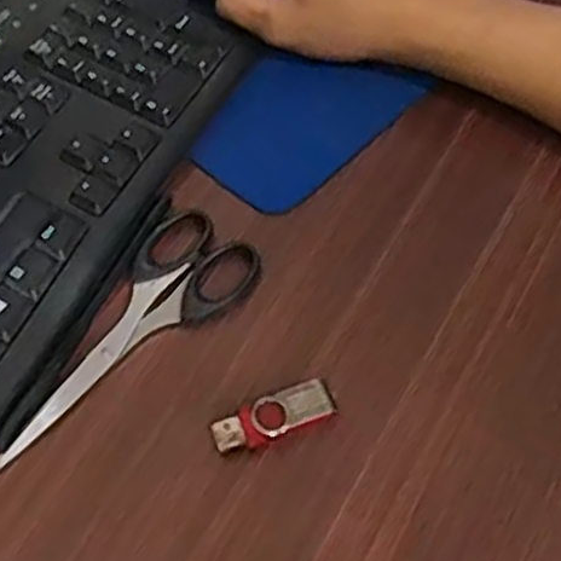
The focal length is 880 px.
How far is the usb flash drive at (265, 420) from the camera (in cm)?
37.7
